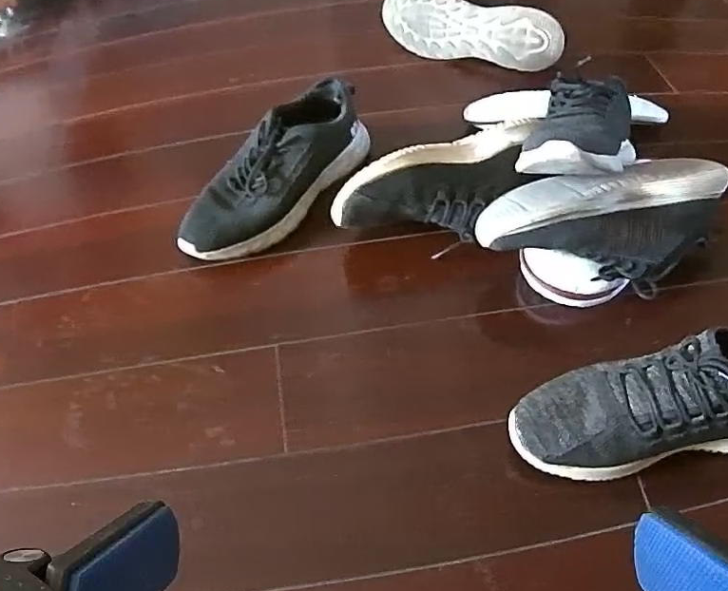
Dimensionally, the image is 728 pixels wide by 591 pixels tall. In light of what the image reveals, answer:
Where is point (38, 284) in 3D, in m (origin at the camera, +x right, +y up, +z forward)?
(-0.368, 0.017, 0.751)

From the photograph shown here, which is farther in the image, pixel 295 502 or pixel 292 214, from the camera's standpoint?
pixel 292 214

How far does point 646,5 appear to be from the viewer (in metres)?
1.12

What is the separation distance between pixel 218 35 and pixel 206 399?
704 mm

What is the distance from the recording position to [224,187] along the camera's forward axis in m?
0.76

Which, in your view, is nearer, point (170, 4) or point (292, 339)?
point (292, 339)

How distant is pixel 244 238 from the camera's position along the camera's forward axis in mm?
744

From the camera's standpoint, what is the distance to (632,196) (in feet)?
2.08

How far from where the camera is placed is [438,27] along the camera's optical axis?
3.188ft

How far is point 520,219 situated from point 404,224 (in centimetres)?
16.0

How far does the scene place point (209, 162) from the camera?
0.87 meters

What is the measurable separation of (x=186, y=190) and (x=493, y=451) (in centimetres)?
48.2

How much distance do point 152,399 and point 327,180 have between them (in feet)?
1.03

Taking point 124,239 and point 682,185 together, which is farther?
point 124,239

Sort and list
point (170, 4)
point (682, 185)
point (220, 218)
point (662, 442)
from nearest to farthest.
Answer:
point (662, 442) → point (682, 185) → point (220, 218) → point (170, 4)

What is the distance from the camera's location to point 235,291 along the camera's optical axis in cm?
71.8

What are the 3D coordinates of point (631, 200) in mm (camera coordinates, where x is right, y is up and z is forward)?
(249, 92, 636)

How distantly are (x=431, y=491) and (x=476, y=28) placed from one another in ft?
2.18

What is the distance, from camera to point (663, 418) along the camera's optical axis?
517mm

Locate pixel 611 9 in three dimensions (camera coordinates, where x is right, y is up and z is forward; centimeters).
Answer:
(41.3, 49.6, 110.3)

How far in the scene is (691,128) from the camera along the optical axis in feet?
2.84

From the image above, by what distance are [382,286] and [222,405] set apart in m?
0.20

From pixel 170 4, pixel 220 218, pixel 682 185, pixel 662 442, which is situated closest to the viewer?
pixel 662 442
